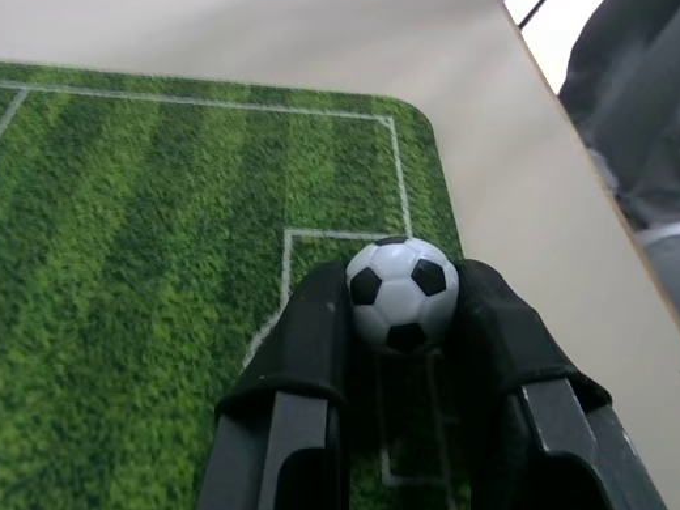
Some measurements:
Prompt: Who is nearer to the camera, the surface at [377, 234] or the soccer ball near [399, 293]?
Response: The soccer ball near [399, 293].

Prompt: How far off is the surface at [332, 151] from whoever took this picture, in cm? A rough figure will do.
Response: Roughly 15 cm.

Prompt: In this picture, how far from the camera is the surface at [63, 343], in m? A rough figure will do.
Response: Roughly 0.11 m.

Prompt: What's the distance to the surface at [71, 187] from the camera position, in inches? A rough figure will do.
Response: Roughly 5 in.

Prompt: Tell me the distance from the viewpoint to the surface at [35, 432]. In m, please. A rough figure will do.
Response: Roughly 0.09 m.

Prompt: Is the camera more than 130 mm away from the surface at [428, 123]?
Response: Yes.

